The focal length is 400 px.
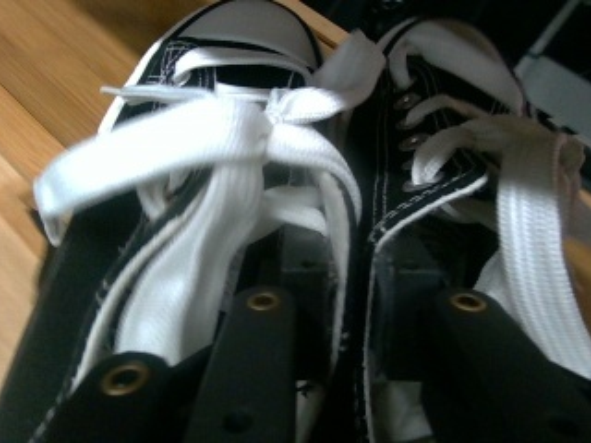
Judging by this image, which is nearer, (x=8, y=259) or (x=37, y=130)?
(x=37, y=130)

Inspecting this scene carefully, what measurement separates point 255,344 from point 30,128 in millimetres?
173

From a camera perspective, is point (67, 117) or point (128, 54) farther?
point (128, 54)

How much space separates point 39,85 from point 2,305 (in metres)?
0.202

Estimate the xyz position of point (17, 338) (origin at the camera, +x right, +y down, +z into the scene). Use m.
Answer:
(-0.208, 0.088, 0.303)

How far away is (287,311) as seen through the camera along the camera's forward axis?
2.78 inches

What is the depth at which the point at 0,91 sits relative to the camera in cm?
18.9

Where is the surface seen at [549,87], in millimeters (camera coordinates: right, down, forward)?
(893, -470, 1384)

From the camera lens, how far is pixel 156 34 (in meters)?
0.247

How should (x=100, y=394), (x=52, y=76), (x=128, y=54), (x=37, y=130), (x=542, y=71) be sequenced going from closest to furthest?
1. (x=100, y=394)
2. (x=37, y=130)
3. (x=52, y=76)
4. (x=128, y=54)
5. (x=542, y=71)

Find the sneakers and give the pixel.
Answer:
(189,185)

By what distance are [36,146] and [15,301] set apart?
20.4 centimetres

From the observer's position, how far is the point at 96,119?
0.654 ft

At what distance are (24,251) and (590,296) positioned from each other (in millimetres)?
407

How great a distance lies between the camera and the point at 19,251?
0.342m

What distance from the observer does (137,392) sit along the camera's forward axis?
5.5 centimetres

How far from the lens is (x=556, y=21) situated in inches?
50.42

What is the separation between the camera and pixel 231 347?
62mm
